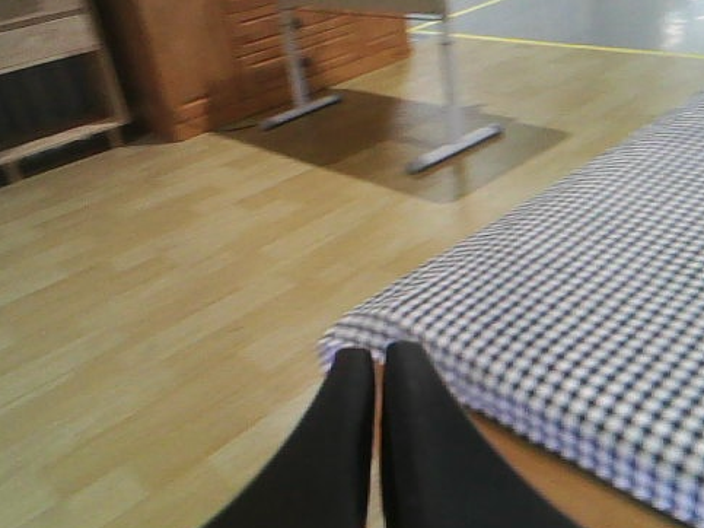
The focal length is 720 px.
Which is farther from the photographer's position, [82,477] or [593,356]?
[82,477]

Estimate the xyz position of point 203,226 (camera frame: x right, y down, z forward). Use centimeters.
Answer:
(-51.3, -12.9, 250.9)

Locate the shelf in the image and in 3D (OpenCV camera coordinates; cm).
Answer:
(31, 56), at (-131.9, -85.8, 299.8)

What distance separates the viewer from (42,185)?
3072mm

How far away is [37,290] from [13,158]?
3.646 ft

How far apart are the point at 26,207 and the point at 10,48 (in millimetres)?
659

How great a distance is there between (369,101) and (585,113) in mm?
1078

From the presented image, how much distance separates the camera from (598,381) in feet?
2.64

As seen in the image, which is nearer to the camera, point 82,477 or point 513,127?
point 82,477

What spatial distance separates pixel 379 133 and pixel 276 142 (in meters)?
0.46

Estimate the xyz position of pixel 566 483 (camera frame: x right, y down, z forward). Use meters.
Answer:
(0.243, 0.249, 0.838)

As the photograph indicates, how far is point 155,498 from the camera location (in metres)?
1.44

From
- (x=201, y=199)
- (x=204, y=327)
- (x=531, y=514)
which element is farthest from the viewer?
(x=201, y=199)

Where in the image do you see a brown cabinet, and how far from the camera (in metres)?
(220, 12), 3.308 metres

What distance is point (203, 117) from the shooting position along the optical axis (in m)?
3.40

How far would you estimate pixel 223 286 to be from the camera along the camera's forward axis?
6.962 ft

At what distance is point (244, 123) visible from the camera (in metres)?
3.49

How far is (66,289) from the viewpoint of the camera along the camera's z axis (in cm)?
223.9

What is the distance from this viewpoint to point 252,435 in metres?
1.55
